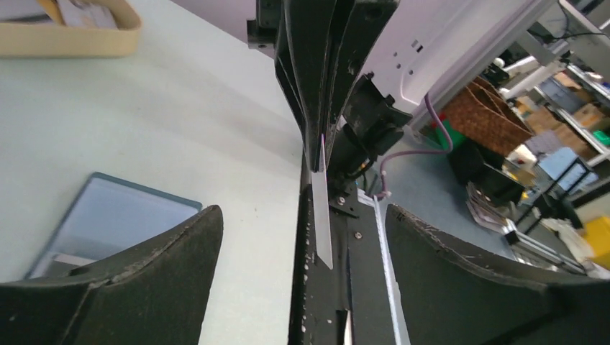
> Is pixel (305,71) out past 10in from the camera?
no
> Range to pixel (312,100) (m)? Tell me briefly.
Looking through the camera, pixel (312,100) is about 0.18m away.
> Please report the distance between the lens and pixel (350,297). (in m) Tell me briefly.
From where the picture was taken, pixel (350,297) is about 0.35m away.
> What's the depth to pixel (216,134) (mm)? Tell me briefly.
In this image, the depth of pixel (216,134) is roughly 408mm.
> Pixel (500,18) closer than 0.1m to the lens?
no
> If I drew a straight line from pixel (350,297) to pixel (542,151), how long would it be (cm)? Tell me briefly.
The direct distance between pixel (350,297) and pixel (542,151) works out to 388cm.
